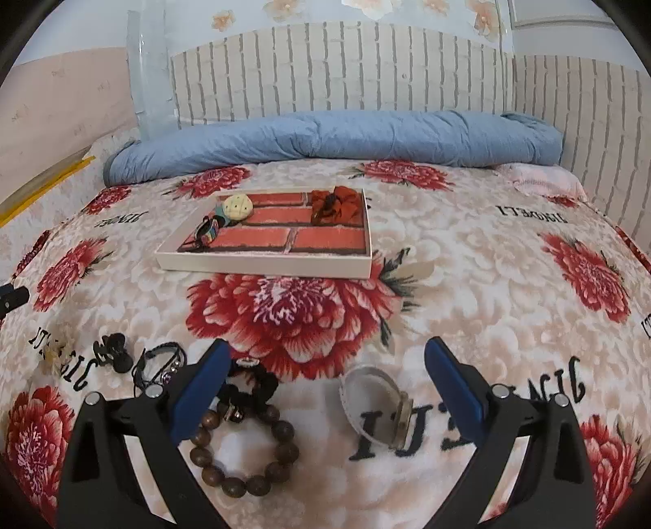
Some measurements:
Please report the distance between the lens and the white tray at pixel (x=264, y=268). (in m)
Somewhere near 0.32 meters.
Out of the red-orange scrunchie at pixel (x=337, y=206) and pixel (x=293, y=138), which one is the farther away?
Pixel (x=293, y=138) is the more distant one.
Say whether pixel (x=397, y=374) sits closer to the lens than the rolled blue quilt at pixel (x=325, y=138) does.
yes
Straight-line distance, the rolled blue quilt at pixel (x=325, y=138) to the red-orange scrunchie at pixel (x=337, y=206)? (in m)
Somewhere around 0.44 meters.
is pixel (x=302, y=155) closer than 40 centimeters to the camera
no
